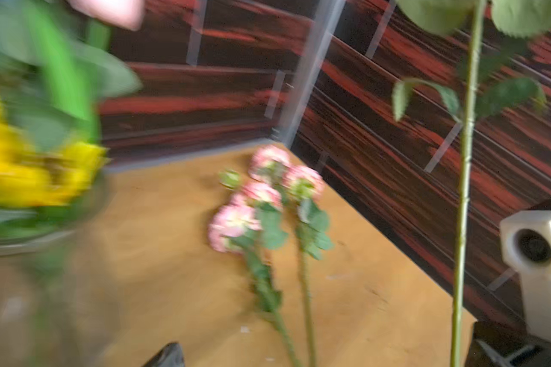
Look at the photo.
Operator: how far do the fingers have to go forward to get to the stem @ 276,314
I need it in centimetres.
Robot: 20.4 cm
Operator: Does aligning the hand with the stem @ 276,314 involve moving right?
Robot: no
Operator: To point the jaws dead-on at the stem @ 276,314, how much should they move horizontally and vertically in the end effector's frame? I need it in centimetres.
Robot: left 5.5 cm / down 21.4 cm
